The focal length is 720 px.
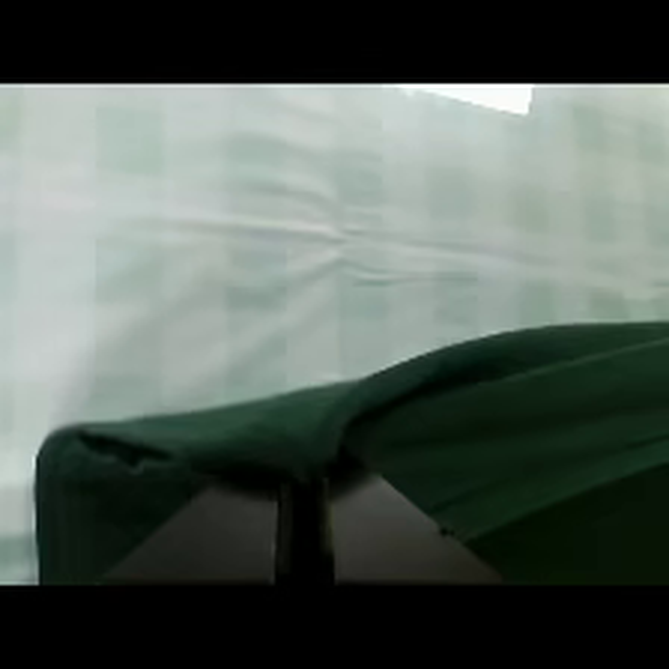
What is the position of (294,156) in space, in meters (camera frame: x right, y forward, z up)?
(-0.011, 0.468, 0.123)

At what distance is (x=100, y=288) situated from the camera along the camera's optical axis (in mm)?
396

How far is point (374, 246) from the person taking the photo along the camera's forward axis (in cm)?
48.4

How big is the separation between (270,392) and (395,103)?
0.234 m

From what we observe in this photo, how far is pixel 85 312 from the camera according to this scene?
390 mm

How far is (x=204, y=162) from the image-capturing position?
0.438 meters

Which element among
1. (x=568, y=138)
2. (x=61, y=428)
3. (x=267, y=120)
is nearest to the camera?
(x=61, y=428)

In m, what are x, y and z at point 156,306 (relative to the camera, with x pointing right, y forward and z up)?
(-0.088, 0.409, 0.023)

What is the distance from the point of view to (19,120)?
393 millimetres

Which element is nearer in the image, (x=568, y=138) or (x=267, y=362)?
(x=267, y=362)

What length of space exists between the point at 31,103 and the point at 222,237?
128 mm

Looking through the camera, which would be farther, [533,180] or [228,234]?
[533,180]

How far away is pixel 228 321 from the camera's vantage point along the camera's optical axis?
0.427m

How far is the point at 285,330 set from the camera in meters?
0.443

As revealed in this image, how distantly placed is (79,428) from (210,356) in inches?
3.32

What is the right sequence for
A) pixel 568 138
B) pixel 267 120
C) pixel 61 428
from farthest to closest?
1. pixel 568 138
2. pixel 267 120
3. pixel 61 428

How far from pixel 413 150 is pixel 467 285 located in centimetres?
10.4

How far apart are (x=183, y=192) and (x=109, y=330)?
9.6 centimetres

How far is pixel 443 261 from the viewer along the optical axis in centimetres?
50.9

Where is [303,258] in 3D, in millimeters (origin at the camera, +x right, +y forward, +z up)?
(-5, 458, 56)

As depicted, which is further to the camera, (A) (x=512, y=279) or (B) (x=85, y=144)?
(A) (x=512, y=279)

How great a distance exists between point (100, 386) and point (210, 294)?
0.085 meters

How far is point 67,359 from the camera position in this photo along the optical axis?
381mm
